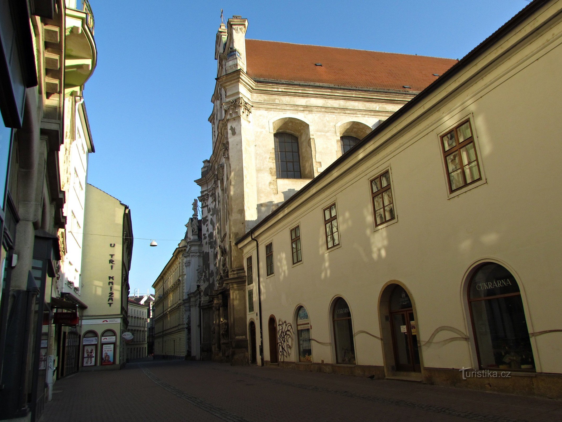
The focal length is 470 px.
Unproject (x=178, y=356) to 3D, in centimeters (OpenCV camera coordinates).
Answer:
(-1277, 1813, 5840)

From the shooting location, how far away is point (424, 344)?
11.2 meters

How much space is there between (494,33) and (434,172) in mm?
3229

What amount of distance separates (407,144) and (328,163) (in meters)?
19.1

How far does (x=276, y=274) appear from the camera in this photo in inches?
851

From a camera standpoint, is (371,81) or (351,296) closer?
(351,296)

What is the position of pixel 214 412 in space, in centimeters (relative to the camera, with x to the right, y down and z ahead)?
(-132, 403, 939)

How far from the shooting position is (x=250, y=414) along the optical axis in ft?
29.0

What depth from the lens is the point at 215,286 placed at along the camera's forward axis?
3786cm

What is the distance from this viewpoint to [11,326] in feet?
21.7

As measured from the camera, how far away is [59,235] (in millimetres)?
17941

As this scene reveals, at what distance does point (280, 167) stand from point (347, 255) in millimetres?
17276

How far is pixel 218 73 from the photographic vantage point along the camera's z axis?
1477 inches

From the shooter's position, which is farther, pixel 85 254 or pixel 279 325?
pixel 85 254

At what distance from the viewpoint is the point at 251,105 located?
103ft

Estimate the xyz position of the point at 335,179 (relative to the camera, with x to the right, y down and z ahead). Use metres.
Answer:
(1.83, -1.05, 15.82)

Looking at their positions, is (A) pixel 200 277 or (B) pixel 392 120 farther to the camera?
(A) pixel 200 277

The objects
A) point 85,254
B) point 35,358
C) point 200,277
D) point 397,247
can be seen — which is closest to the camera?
point 35,358

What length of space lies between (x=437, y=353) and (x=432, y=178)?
13.3 feet

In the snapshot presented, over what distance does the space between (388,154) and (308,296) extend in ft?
23.5

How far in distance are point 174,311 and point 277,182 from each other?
3776 cm

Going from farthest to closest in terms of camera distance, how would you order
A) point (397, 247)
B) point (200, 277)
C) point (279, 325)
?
point (200, 277), point (279, 325), point (397, 247)

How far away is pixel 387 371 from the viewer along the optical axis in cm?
1285
